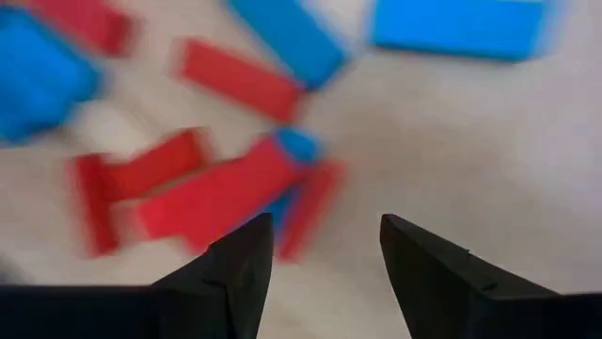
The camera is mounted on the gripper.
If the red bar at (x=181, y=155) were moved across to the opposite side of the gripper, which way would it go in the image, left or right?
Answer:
right
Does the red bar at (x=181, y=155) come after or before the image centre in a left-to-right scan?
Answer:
before
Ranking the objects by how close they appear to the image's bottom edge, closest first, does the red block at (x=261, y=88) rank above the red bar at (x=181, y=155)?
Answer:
no
